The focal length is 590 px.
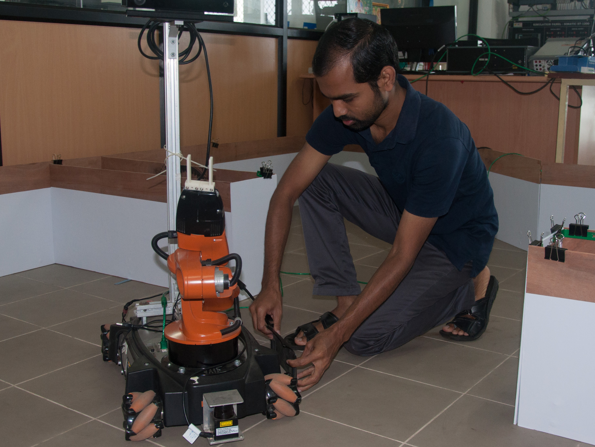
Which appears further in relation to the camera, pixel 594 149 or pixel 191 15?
pixel 594 149

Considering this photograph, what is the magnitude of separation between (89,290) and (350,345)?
1.18 m

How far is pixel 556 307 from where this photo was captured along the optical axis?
137 centimetres

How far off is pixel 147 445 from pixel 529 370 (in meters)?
0.91

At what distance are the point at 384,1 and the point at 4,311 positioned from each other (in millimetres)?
4488

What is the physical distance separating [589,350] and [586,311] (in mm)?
89

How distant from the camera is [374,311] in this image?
5.53 ft

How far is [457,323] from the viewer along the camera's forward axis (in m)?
2.04

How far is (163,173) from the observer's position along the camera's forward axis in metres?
2.56

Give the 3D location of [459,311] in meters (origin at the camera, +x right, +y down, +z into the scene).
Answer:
(0.55, 0.30, 2.03)

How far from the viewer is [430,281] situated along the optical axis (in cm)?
188

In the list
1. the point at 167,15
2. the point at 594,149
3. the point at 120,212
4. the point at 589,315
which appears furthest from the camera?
the point at 594,149

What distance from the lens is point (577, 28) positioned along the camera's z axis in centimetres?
515

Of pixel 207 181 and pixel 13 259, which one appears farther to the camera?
pixel 13 259

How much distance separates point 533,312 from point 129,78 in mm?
2638

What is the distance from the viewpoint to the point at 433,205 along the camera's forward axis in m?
1.54

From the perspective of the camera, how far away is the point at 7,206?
2589 millimetres

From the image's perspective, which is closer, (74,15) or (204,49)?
(204,49)

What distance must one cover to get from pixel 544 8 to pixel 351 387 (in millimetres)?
5069

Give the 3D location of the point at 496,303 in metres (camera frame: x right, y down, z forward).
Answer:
(0.78, 0.31, 2.34)

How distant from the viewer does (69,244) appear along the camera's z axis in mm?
2756

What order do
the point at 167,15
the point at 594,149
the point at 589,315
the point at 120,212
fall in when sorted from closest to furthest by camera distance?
the point at 589,315 < the point at 167,15 < the point at 120,212 < the point at 594,149

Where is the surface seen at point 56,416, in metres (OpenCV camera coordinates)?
(-0.60, 0.48, 1.49)
